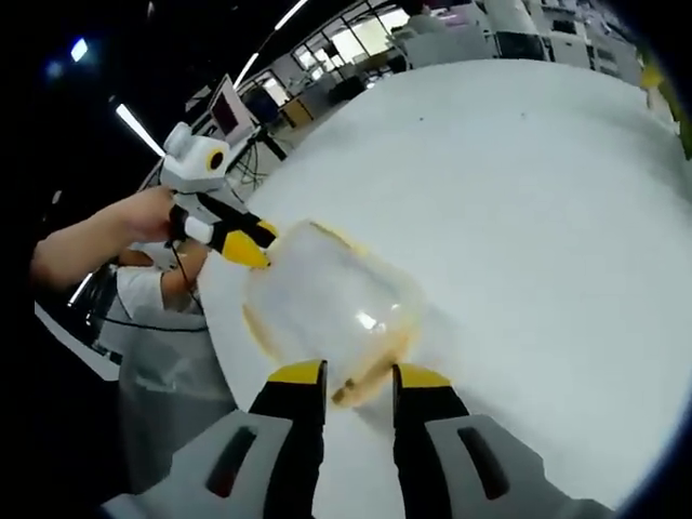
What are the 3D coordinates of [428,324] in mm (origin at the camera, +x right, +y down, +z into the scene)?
(64, 53, 185)

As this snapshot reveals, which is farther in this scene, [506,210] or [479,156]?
[479,156]

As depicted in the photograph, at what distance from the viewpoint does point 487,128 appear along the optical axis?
282 mm

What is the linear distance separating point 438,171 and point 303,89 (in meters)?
5.669

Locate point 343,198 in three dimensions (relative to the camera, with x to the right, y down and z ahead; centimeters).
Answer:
(-1.8, -10.6, 36.4)

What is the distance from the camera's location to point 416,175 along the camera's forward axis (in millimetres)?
301

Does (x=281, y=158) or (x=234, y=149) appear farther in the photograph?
(x=281, y=158)

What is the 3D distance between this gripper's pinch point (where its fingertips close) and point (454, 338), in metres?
0.081

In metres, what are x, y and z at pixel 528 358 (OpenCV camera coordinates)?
(0.131, 0.071, 0.124)

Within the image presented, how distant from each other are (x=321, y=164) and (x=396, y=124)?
197 mm

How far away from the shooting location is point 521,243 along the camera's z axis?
0.172 m

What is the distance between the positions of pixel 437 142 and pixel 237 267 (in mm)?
455

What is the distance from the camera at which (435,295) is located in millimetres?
197

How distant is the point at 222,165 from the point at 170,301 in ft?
1.942

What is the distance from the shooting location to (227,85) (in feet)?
1.631

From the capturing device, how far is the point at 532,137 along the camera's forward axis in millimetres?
222

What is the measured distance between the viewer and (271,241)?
0.260 m

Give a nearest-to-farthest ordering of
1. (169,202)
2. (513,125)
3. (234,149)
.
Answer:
1. (169,202)
2. (513,125)
3. (234,149)

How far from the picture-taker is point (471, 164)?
25.8cm

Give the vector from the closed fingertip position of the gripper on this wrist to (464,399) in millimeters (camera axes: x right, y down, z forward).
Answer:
(71, 47, 8)

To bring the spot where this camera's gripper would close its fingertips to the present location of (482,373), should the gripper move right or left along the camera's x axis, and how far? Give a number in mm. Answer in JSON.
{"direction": "right", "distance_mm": 86}

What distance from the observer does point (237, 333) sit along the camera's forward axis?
32.0cm

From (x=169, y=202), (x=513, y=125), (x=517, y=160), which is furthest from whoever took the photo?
(x=513, y=125)

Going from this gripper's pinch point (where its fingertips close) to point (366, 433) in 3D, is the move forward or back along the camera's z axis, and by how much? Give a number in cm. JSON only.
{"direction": "forward", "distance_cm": 2.8}

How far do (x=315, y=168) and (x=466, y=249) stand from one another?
1.404 ft

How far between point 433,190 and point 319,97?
5.187m

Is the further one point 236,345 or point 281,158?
point 281,158
